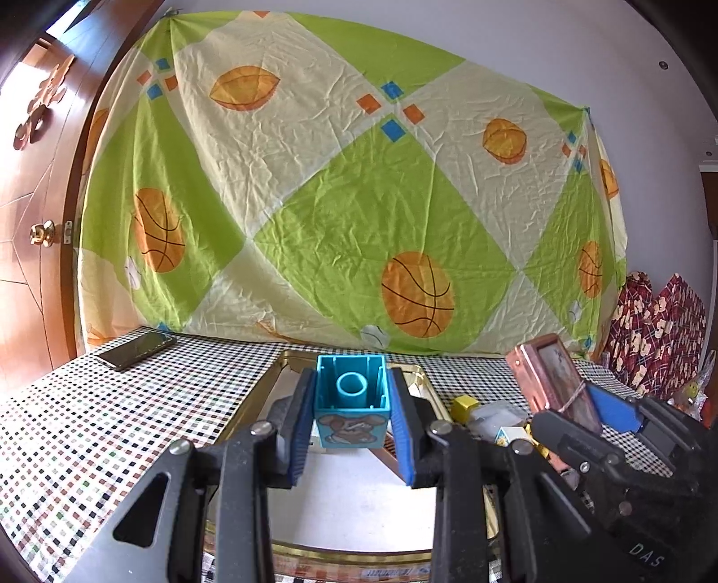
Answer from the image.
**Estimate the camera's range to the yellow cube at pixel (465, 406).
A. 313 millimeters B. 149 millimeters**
A

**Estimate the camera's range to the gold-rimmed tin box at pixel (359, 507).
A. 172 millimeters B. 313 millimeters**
A

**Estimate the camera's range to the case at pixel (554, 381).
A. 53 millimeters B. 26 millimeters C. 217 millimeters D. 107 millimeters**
D

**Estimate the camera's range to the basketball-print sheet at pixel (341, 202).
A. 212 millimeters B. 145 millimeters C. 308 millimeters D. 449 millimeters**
D

